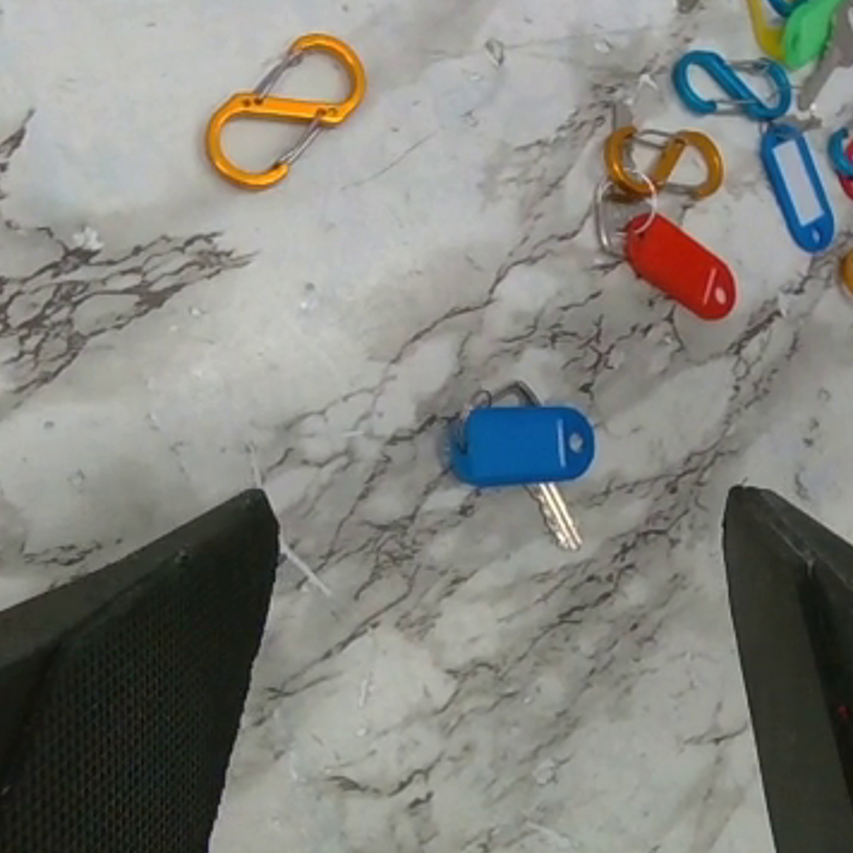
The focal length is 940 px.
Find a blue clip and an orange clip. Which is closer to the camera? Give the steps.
Blue clip: at (815, 236), depth ~ 34.8 cm
Orange clip: at (257, 104), depth ~ 23.9 cm
Comparison: 23.9 < 34.8
Closer: orange clip
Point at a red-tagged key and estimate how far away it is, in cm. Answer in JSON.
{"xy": [667, 255], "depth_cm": 30.4}
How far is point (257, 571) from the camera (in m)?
0.137
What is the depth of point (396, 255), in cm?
26.0
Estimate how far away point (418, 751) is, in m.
0.247
